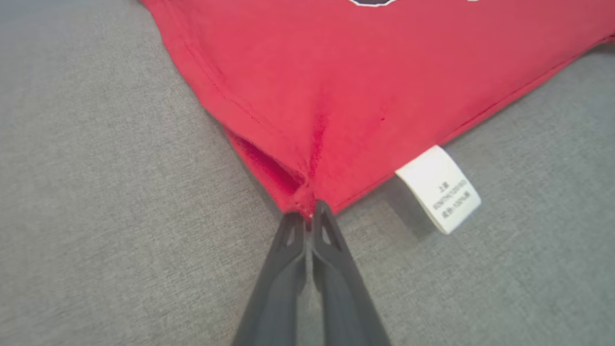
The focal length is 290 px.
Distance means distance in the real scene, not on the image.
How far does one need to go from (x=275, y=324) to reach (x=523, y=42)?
0.228 meters

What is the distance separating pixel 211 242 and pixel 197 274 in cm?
1.4

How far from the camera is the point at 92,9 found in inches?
9.25

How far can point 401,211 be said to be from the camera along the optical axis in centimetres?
13.5

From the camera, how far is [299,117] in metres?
0.147

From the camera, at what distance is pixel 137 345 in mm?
104

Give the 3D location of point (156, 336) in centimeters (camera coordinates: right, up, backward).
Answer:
(-5.8, -6.3, -10.6)

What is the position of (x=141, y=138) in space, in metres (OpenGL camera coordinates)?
(-0.087, 0.018, -0.152)

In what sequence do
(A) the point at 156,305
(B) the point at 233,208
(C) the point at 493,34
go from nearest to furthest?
1. (A) the point at 156,305
2. (B) the point at 233,208
3. (C) the point at 493,34

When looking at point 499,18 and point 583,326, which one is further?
point 499,18

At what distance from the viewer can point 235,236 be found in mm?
126

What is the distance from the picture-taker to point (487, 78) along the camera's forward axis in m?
0.167

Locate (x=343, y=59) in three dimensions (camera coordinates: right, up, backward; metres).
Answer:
(0.021, 0.068, -0.173)

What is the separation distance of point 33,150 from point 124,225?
75 mm

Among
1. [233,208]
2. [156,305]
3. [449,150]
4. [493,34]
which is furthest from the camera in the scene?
[493,34]

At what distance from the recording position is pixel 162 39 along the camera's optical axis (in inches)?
7.76

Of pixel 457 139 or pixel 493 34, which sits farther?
pixel 493 34

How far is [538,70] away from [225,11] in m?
0.208

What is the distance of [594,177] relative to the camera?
151 mm

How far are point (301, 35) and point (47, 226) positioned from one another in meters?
0.170

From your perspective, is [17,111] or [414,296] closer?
[414,296]

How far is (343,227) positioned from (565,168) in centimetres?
13.3

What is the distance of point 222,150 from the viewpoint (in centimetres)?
14.8
